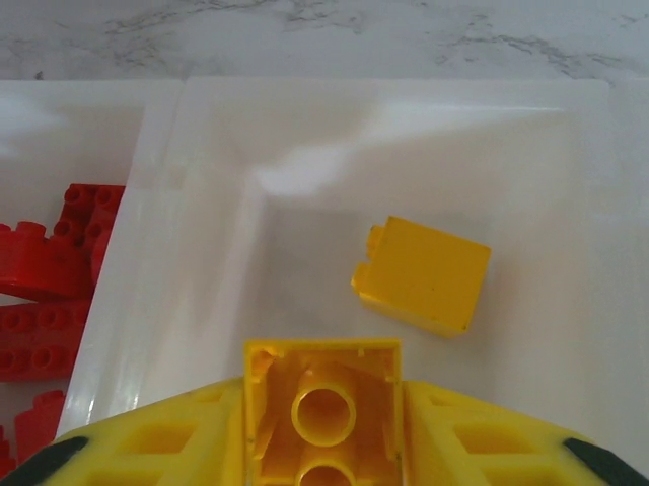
Which is nearer to us in this shot, the spot at pixel (481, 347) or the yellow lego at (322, 415)?
The yellow lego at (322, 415)
Report the point-to-point distance between the yellow lego at (322, 415) and the spot at pixel (209, 223). No need to be exact.
6 cm
how far away is the spot at pixel (166, 241) from the camera in this shot
No need to be exact.
11 cm
In this picture, how far from the camera is the spot at pixel (246, 398)? No need to be exact.
8 cm
How far away does the spot at pixel (515, 172) sit from the point where this was shot? No need to be exact.
13 cm
Looking at this photo, what's the depth of the spot at pixel (521, 345)? No need to be exact.
13 cm
